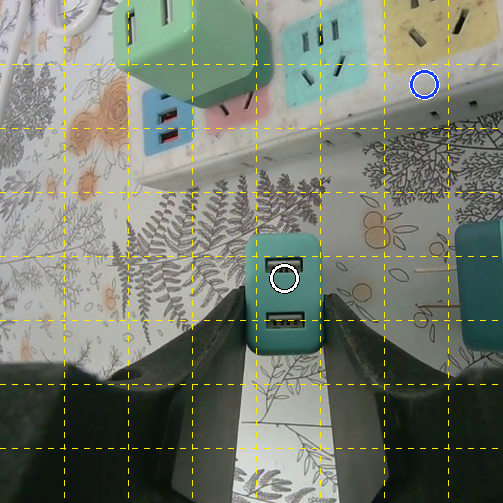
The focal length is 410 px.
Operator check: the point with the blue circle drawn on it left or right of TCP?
right
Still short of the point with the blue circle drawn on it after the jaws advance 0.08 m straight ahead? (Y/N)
N
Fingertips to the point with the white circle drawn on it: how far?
about 0.02 m
